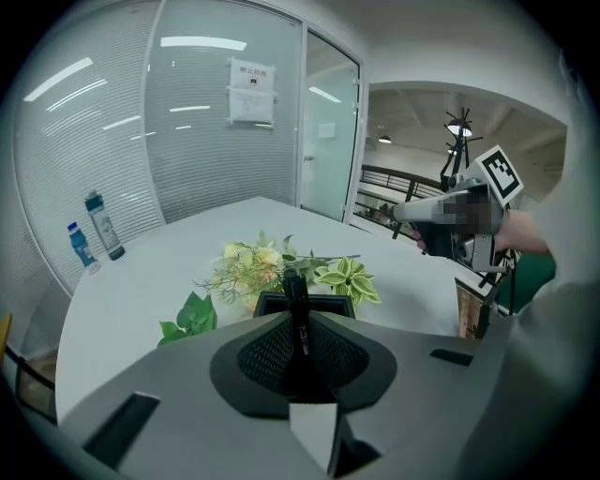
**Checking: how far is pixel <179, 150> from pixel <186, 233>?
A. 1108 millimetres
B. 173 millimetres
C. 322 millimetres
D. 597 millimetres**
D

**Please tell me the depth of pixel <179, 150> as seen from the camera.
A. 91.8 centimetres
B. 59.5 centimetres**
B

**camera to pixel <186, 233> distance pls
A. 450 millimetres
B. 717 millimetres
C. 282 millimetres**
A

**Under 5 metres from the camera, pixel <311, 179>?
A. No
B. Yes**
B

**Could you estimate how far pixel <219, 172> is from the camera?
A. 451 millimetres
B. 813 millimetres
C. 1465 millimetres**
B

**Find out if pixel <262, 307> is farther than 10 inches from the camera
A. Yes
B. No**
B

